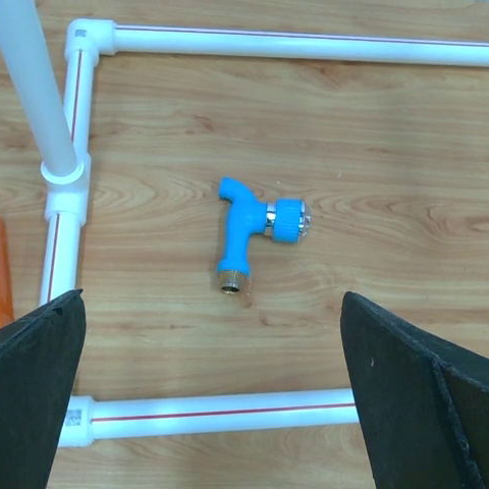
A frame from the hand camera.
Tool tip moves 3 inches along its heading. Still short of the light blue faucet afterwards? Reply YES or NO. YES.
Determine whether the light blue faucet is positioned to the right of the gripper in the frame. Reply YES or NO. YES.
